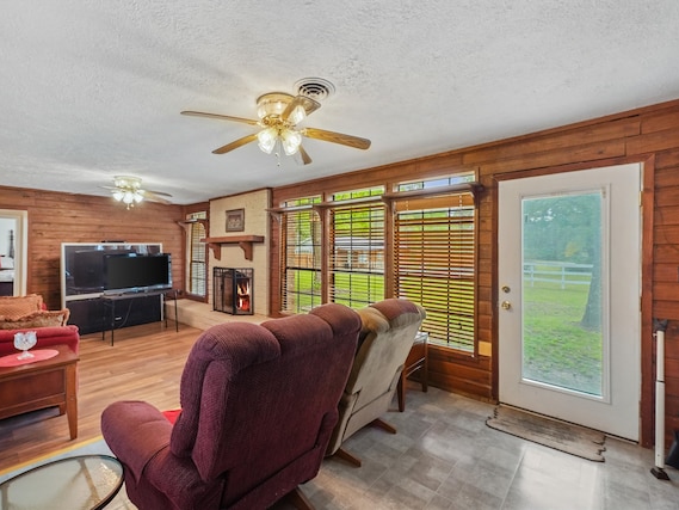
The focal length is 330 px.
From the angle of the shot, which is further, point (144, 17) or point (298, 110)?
point (298, 110)

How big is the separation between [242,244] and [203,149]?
7.64 feet

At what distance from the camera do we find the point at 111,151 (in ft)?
10.7

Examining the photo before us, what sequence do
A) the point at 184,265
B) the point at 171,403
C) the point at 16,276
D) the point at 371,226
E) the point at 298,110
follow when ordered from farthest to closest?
the point at 184,265 → the point at 16,276 → the point at 371,226 → the point at 171,403 → the point at 298,110

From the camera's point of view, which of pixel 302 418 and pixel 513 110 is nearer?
pixel 302 418

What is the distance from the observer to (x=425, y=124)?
269 centimetres

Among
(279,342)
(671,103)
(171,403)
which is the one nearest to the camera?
(279,342)

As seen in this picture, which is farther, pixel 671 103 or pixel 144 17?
pixel 671 103

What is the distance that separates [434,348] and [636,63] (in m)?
2.59

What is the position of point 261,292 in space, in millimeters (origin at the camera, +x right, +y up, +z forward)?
(-1247, -588, 5264)

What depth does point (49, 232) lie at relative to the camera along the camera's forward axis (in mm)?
5243

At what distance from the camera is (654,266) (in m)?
2.40

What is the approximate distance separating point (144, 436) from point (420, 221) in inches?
116

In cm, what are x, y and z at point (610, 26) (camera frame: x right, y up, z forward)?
(122, 103, 157)

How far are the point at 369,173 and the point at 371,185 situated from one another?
6.0 inches

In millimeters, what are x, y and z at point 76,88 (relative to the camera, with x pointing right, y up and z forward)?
(-1632, 1030, 1992)

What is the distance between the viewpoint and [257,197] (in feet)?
17.5

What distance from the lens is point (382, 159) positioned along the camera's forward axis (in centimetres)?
368

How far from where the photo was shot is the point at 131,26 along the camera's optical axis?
1.45 metres

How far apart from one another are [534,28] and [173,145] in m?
2.91

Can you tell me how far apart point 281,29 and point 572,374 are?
3.11m

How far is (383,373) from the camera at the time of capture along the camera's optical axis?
220 cm

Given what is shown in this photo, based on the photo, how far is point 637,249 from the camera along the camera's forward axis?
245 centimetres
